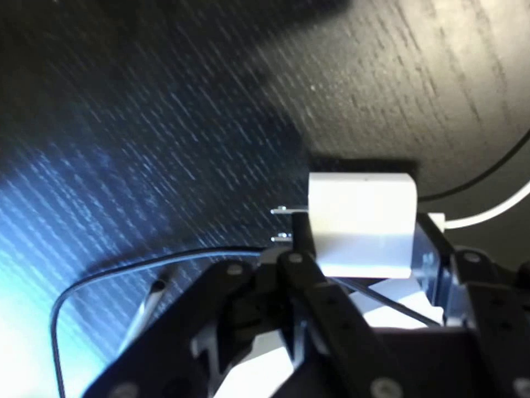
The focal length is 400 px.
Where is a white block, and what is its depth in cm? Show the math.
Position in the image: (363, 199)
Edge pixels: (309, 224), (414, 226)
Size in pixels = √((414 - 309)² + (226 - 224)²) = 105 px
Real size ≈ 4.1 cm
Depth = focal length · real size / size in pixels = 400 · 4.1 / 105 = 15.6 cm
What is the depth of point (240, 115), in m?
0.177
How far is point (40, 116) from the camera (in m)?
0.177
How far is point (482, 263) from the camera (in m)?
0.123
